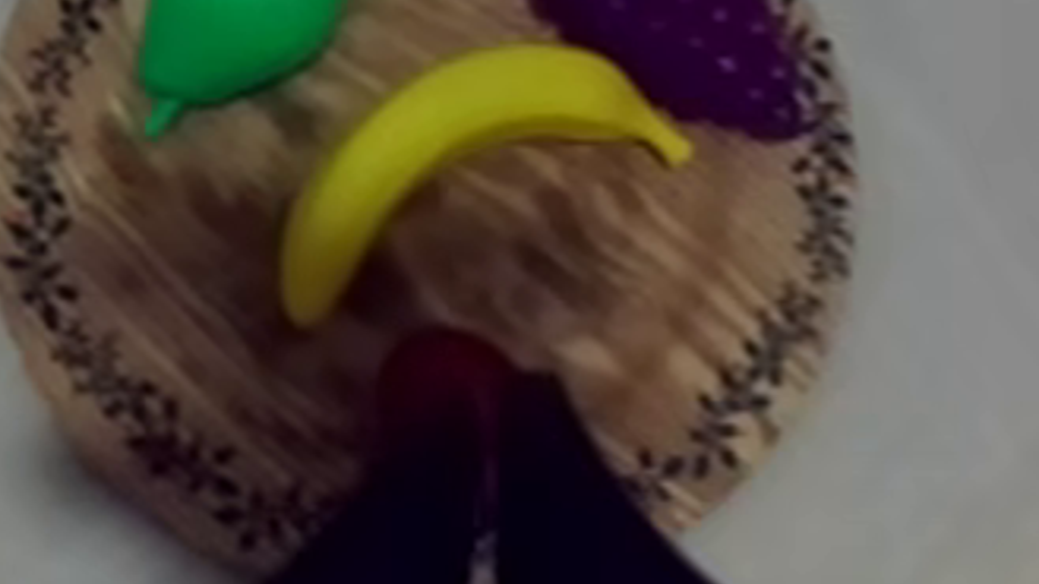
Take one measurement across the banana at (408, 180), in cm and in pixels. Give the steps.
True size ≈ 12.5 cm
Edges: (286, 234), (630, 83)
Size in pixels = √((630 − 286)² + (234 − 83)²) = 376 px
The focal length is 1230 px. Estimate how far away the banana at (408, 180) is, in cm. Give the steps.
Distance from the camera = focal length × true size / size in pixels = 1230 × 12.5 / 376 = 40.9 cm
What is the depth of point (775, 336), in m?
0.418
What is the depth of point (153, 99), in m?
0.405
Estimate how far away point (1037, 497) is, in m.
0.436
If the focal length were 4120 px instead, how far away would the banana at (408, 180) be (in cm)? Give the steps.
Distance from the camera = focal length × true size / size in pixels = 4120 × 12.5 / 376 = 137.0 cm
